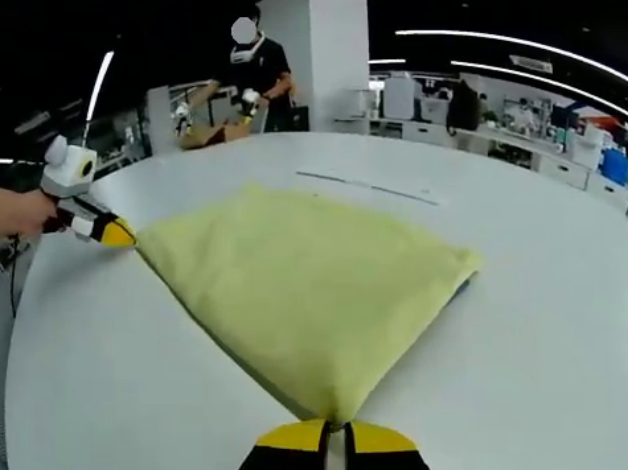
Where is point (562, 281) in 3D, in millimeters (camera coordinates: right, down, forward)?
(245, 32, 194)

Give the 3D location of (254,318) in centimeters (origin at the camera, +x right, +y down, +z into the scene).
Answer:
(-3.9, 5.3, 17.2)

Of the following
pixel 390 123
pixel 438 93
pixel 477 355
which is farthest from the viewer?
pixel 438 93

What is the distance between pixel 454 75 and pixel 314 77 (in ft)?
14.374

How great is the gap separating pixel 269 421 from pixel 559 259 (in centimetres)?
33.6

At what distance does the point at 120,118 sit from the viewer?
4.456 metres

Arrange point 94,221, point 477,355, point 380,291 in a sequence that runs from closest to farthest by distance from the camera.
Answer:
1. point 477,355
2. point 380,291
3. point 94,221

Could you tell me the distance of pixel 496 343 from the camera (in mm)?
144

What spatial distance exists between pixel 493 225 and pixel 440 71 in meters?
6.620

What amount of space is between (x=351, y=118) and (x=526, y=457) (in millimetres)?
2853

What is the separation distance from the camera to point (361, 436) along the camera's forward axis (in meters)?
0.078

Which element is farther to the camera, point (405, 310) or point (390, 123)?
point (390, 123)

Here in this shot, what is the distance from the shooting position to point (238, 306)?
0.603 feet

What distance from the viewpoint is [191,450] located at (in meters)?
0.097

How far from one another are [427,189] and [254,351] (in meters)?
0.383

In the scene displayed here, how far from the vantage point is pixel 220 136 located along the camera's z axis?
1320 mm

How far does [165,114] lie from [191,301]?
6348 millimetres

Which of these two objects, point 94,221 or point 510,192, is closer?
point 94,221

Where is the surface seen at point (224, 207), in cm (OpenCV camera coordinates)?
(-12.3, -4.0, 37.1)

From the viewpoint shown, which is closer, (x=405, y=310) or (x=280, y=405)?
(x=280, y=405)

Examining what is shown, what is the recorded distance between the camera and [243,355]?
15.1 cm

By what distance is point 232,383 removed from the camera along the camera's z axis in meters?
0.135

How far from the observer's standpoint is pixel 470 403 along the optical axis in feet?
0.363
